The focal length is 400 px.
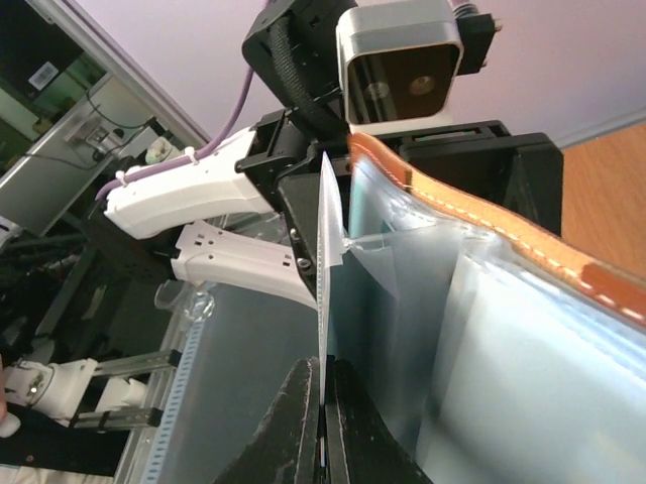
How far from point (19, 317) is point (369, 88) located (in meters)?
3.832

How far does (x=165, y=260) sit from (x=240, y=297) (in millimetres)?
376

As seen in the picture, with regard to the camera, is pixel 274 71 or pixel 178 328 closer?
pixel 274 71

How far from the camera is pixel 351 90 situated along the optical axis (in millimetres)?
158

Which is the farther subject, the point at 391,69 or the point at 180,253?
the point at 180,253

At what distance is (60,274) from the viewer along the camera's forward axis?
11.304 ft

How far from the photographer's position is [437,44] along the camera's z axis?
0.141m

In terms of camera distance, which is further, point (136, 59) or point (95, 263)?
point (95, 263)

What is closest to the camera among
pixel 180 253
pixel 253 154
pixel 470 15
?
pixel 470 15

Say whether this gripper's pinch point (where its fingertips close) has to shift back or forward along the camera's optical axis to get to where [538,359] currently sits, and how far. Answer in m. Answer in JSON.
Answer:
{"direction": "back", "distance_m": 0.036}

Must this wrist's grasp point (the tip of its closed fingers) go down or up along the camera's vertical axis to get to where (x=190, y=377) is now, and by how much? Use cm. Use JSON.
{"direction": "down", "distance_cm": 23.0}

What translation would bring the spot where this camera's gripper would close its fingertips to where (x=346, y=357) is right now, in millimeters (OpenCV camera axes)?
(6, -3, 7)

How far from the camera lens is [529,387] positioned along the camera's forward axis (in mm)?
62

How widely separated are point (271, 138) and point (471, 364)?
270 mm

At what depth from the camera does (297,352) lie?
0.638 metres

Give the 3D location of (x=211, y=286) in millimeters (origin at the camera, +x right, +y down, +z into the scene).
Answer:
(-242, 107, 886)

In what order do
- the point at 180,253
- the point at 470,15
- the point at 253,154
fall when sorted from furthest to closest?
the point at 180,253, the point at 253,154, the point at 470,15

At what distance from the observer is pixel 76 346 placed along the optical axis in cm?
285.3

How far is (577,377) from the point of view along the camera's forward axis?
0.054 meters

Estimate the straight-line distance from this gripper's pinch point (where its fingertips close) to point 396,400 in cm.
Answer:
2.1

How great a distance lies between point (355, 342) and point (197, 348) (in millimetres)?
756

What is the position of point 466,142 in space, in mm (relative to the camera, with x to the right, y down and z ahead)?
(67, -44, 180)

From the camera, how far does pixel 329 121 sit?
0.245 metres

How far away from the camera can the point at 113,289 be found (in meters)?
3.183

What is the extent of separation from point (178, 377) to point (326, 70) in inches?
28.15

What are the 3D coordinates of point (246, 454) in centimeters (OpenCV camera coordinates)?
(-1.0, 3.1, 5.6)

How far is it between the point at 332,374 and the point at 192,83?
0.662m
